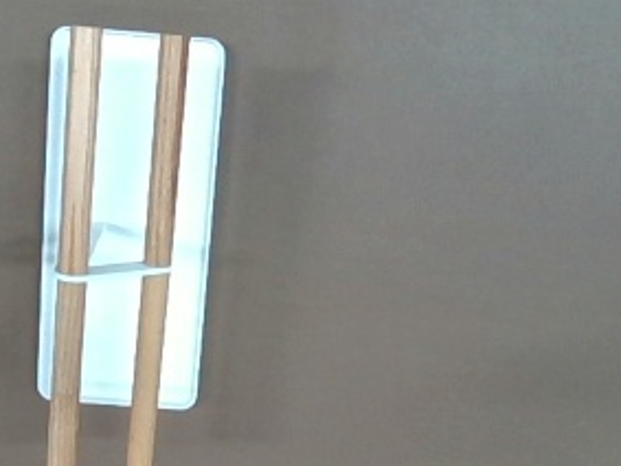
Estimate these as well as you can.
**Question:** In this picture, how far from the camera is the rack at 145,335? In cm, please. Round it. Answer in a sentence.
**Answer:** Along the camera's viewing axis, the rack at 145,335 is 45 centimeters out.

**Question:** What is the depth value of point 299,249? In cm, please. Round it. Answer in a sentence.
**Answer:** Point 299,249 appears at a camera distance of 55 centimeters.

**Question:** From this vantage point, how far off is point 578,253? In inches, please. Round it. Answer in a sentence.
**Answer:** The z-distance from the camera to point 578,253 is 23 inches.

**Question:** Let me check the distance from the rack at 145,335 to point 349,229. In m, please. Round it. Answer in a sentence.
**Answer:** Going straight from the rack at 145,335 to point 349,229 covers 0.17 meters.

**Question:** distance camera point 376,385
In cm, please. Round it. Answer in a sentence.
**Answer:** Relative to the camera, point 376,385 sits at a depth of 58 centimeters.

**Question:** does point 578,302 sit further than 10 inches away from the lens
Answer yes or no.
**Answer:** Yes.

